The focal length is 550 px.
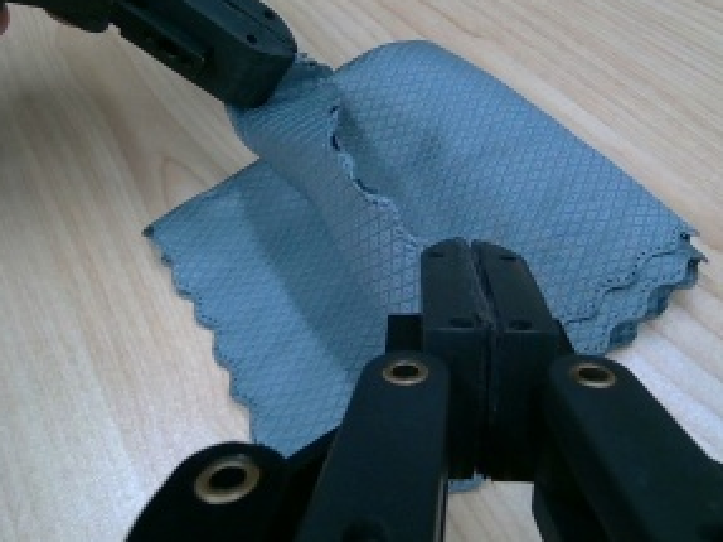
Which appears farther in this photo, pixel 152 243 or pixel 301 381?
pixel 152 243

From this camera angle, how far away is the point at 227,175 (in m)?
0.195

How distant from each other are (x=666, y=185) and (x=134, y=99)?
7.85 inches

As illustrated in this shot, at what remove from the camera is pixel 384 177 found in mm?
173

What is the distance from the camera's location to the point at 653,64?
0.194 metres

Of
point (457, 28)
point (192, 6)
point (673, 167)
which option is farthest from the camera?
point (457, 28)

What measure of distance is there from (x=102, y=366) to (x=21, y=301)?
1.57 inches

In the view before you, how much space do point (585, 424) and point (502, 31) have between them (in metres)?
0.198

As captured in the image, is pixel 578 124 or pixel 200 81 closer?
pixel 200 81

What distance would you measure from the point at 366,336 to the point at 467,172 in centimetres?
5.9

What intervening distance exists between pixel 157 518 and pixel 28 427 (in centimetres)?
12.1

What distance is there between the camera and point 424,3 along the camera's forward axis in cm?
23.5

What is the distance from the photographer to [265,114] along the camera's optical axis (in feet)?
0.508

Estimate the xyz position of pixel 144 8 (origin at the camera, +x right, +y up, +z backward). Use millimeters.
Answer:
(-53, 65, -142)

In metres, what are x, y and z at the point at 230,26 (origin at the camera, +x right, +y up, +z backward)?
(-0.033, 0.062, -0.142)

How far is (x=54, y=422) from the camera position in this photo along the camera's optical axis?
0.505 ft

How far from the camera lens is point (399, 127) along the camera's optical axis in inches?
6.94

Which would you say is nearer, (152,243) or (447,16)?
(152,243)

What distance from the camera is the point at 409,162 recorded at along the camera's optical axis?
0.173 m

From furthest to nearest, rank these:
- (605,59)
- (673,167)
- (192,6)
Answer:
(605,59), (673,167), (192,6)

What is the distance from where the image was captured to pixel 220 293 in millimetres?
167

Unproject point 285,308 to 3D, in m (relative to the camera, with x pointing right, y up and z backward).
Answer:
(-0.021, -0.011, -0.160)

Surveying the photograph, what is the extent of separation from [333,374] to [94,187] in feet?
0.387
